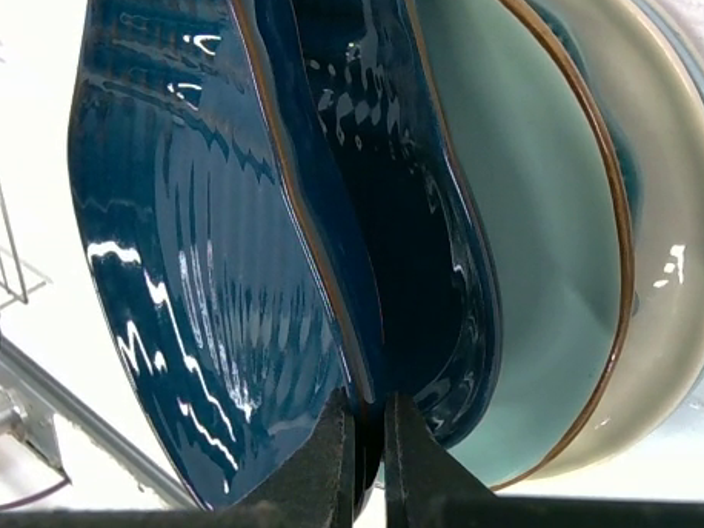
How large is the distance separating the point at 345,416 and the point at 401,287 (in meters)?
0.04

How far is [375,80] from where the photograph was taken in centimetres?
14.9

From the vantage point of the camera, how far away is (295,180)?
0.13 meters

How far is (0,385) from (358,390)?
2.246 feet

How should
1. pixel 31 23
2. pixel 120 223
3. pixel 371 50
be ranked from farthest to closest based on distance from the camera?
pixel 31 23, pixel 120 223, pixel 371 50

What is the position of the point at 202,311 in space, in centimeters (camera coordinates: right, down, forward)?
(-5.2, 1.7, 21.1)

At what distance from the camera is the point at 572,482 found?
0.26 m

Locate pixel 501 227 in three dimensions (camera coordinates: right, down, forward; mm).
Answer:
(43, -11, 175)

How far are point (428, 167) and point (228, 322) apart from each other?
0.306 ft

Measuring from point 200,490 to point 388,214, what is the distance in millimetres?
125

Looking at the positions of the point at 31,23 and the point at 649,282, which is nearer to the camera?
the point at 649,282

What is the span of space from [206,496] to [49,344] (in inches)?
17.24

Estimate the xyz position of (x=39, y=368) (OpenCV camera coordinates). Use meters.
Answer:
(-0.320, 0.107, 0.621)

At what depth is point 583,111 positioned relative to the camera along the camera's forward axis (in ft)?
0.48

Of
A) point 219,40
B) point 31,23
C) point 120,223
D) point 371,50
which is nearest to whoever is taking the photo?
point 371,50

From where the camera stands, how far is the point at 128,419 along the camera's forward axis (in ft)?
1.74

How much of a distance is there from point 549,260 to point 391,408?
71mm

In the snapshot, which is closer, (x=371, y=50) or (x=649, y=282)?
(x=371, y=50)

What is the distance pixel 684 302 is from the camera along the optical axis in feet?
0.59

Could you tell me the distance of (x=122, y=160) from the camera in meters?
0.21

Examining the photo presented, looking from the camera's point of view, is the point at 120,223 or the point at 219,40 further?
the point at 120,223

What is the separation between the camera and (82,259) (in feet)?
1.56

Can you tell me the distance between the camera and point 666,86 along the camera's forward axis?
0.16 metres
